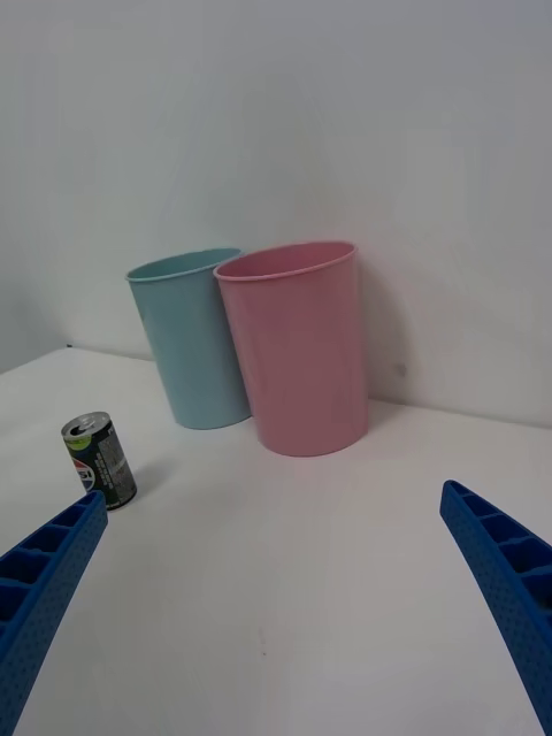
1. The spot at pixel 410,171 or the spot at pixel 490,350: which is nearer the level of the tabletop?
spot at pixel 490,350
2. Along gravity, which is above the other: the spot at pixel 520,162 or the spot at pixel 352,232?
spot at pixel 520,162
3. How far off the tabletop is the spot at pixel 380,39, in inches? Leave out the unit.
16.2
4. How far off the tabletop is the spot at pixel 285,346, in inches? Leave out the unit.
5.6
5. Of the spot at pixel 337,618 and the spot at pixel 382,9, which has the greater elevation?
spot at pixel 382,9
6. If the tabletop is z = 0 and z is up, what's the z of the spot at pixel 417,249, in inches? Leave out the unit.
8.0
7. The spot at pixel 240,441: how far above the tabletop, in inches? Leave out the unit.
0.0
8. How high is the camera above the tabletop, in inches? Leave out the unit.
12.5
